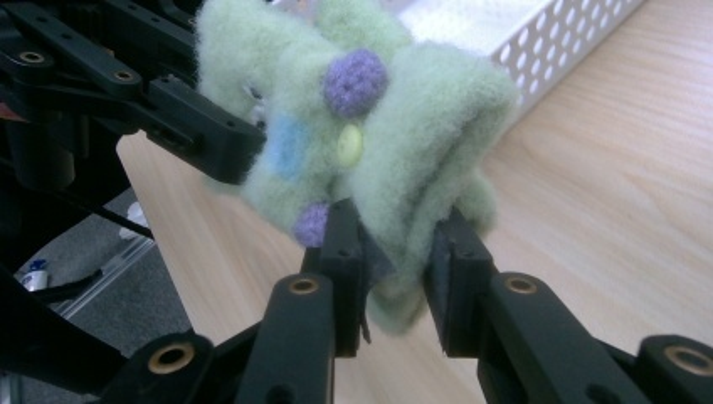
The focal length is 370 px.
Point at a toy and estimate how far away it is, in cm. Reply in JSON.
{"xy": [379, 108], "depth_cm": 10.4}
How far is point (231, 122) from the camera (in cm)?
12.2
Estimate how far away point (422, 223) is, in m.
0.09
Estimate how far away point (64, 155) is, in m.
0.20
